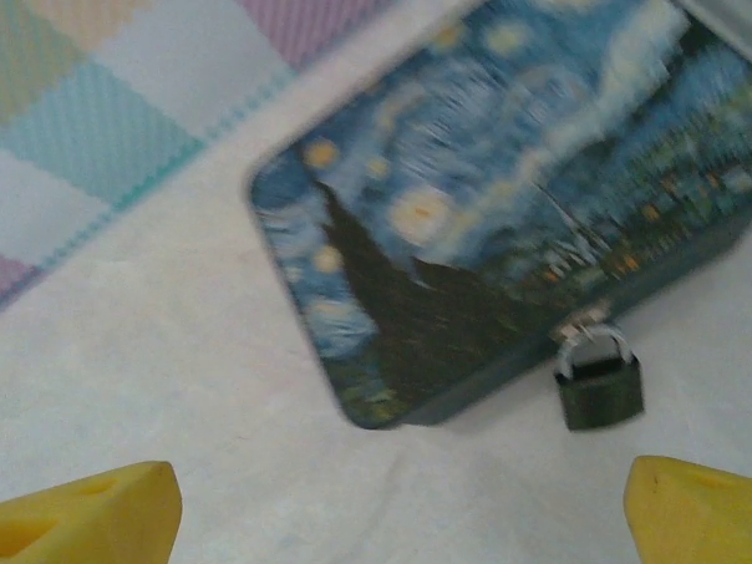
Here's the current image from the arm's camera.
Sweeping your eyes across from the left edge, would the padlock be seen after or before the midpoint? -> after
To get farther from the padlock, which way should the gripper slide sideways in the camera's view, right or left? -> left
